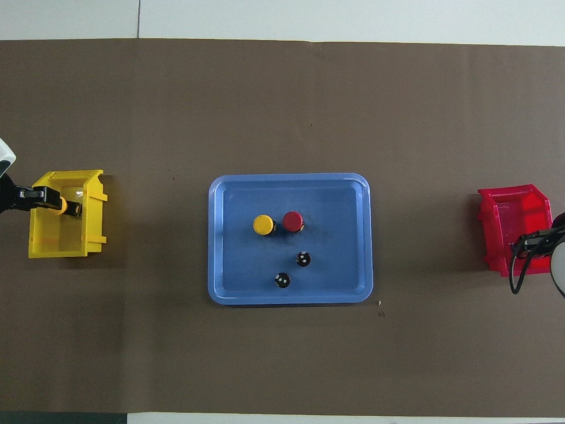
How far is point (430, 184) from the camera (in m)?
0.863
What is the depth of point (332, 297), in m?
0.816
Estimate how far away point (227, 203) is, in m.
0.854
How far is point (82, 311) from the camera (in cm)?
83.1
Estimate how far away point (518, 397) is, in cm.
81.3
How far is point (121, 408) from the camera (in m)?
0.806
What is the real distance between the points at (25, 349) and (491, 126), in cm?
108.1
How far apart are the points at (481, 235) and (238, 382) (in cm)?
58.5
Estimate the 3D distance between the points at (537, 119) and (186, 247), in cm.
80.8
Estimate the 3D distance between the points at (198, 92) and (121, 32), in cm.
22.4
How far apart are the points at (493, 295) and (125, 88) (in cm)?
90.5
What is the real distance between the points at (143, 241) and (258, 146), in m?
0.314
